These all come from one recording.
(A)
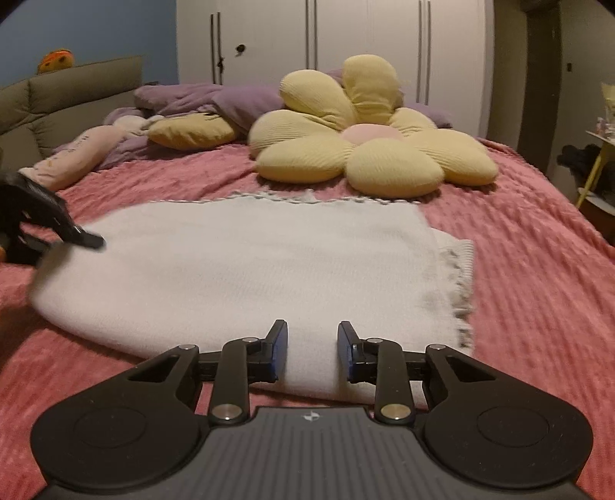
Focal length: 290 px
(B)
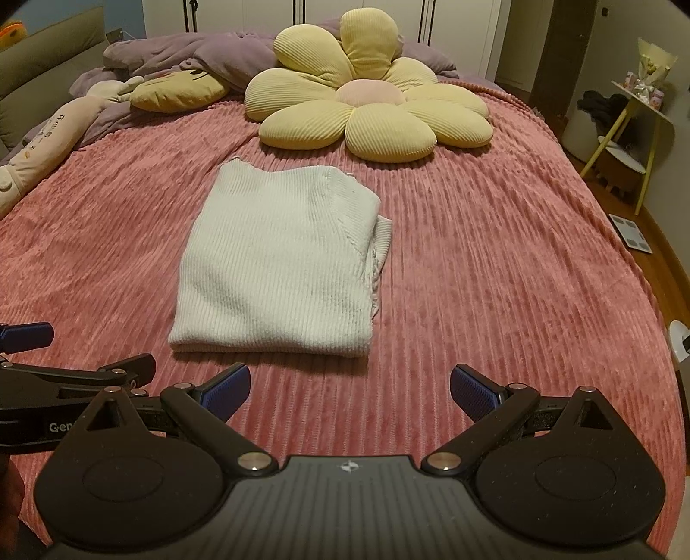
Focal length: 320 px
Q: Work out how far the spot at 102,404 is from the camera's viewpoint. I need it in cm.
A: About 6.5 centimeters
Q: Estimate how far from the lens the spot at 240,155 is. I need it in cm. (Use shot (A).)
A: About 64.4 centimeters
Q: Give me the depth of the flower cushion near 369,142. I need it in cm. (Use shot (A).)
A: About 44.9 centimeters
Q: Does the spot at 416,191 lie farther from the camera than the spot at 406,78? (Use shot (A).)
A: No
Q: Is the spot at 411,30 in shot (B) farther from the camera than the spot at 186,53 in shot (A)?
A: No
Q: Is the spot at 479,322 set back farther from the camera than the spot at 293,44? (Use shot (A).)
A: No
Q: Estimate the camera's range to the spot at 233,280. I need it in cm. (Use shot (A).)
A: About 22.1 centimeters
